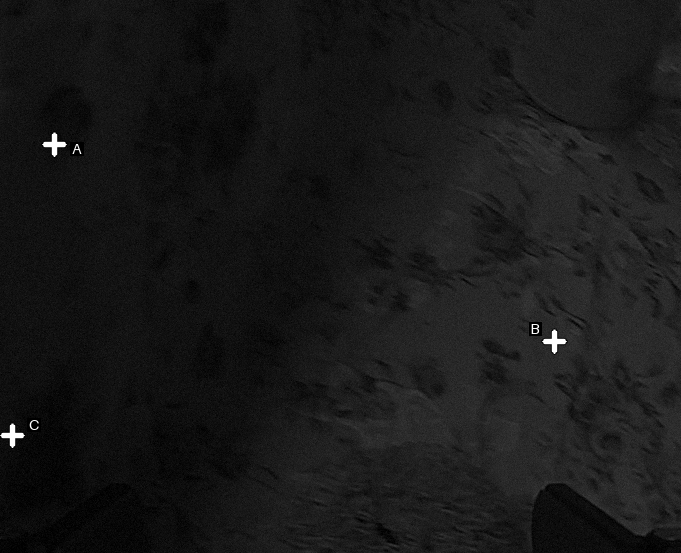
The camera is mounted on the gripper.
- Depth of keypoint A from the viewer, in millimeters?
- I'd estimate 132 millimetres.
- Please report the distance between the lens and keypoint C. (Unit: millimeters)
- The depth is 132 millimetres.
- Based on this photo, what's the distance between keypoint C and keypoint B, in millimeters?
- I'd say 180 millimetres.
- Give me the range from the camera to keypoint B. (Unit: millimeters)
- Looks like 239 millimetres.
